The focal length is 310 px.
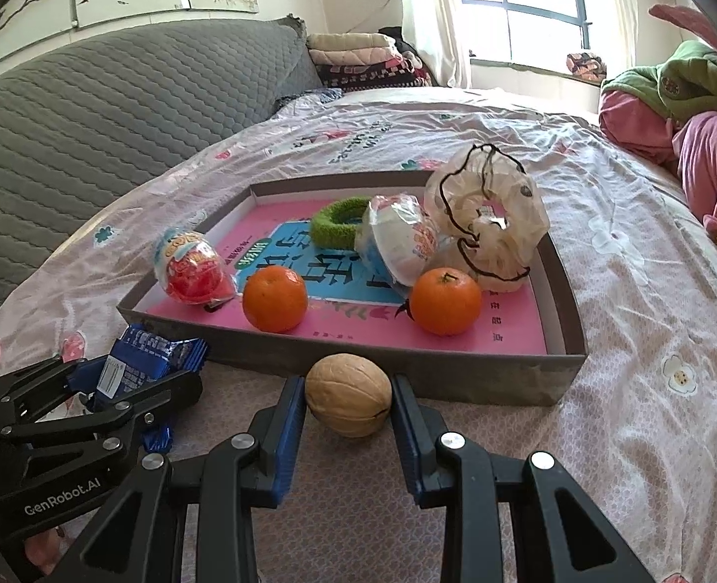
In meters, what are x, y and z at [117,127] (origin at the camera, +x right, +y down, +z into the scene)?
(-0.636, -0.451, 0.533)

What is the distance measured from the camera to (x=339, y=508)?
99 millimetres

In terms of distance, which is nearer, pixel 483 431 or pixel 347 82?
pixel 483 431

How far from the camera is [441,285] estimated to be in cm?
14.7

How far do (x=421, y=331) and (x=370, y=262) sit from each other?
51 millimetres

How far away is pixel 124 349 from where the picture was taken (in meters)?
0.129

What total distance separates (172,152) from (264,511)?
96.1 centimetres

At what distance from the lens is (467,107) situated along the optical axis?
25.41 inches

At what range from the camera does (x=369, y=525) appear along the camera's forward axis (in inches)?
3.62

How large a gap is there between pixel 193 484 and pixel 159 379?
7.8cm

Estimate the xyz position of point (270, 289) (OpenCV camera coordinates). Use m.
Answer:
(-0.049, -0.001, 0.163)

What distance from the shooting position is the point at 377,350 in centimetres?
12.2

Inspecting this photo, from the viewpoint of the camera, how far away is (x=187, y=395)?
12.5cm

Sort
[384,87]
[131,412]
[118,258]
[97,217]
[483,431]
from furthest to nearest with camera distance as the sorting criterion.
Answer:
1. [384,87]
2. [97,217]
3. [118,258]
4. [483,431]
5. [131,412]

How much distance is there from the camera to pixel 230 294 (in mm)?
212

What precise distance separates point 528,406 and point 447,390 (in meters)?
0.043

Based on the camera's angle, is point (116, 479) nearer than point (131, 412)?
Yes

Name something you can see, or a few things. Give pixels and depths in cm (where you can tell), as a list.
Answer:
- tan walnut (349,394): 10.0 cm
- green fuzzy ring (337,220)
- grey quilted headboard (78,120)
- white net pouch (496,220)
